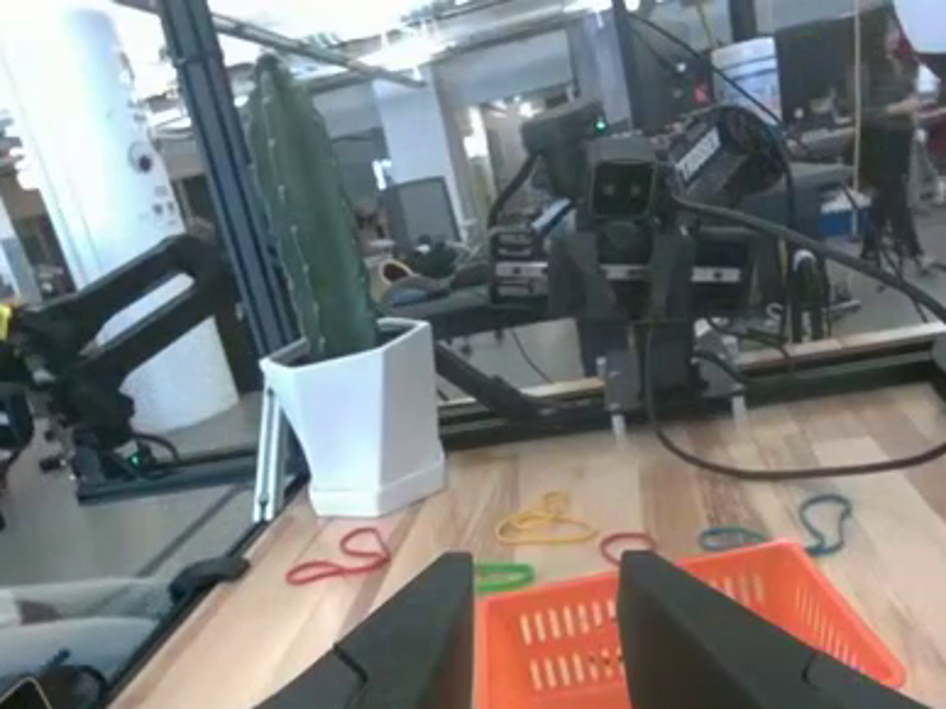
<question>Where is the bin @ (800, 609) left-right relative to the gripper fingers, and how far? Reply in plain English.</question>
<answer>Centering the tool tip on the bin @ (800, 609) calls for a sideways translation of 136 millimetres right.</answer>
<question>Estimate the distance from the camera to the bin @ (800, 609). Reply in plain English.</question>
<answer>From the lens, the bin @ (800, 609) is about 356 millimetres away.</answer>
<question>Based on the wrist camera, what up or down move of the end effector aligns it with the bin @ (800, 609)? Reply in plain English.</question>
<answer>In the wrist camera image, the vertical offset of the bin @ (800, 609) from the gripper's pointing line is 139 millimetres down.</answer>
